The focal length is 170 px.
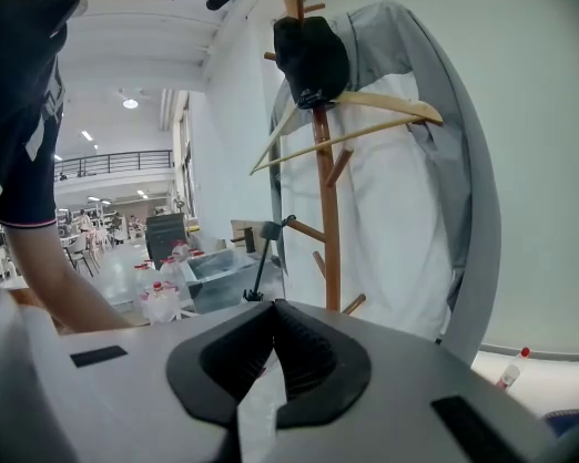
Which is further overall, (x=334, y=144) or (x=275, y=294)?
(x=275, y=294)

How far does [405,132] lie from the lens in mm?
189

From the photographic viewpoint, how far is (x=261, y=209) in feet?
3.41

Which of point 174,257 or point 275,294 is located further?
point 174,257

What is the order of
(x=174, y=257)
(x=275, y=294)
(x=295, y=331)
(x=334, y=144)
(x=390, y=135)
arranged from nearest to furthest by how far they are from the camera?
(x=295, y=331)
(x=390, y=135)
(x=334, y=144)
(x=275, y=294)
(x=174, y=257)

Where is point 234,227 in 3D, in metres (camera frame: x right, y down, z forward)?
(-0.473, -0.030, 1.395)

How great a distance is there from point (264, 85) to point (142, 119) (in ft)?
24.59

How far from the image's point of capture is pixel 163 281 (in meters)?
1.16

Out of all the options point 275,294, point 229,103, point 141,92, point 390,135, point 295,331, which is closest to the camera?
point 295,331

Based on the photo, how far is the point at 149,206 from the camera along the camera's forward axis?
537.8 cm

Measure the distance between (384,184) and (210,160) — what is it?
196.6cm

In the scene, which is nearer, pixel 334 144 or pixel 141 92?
pixel 334 144

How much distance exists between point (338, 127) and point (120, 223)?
8104 millimetres

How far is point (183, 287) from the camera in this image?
1.31 metres

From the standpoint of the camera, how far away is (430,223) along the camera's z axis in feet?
0.64

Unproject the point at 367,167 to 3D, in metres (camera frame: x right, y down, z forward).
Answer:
(0.137, -0.108, 0.266)

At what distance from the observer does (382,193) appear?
0.26m

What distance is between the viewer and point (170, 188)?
5.57 metres

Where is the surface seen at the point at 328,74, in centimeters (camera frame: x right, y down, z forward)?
(6.8, -24.7, 20.0)

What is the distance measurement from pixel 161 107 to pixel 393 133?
705.4 centimetres

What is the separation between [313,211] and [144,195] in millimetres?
7614

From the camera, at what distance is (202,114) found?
1.76 m

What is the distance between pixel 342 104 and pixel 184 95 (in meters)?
6.05
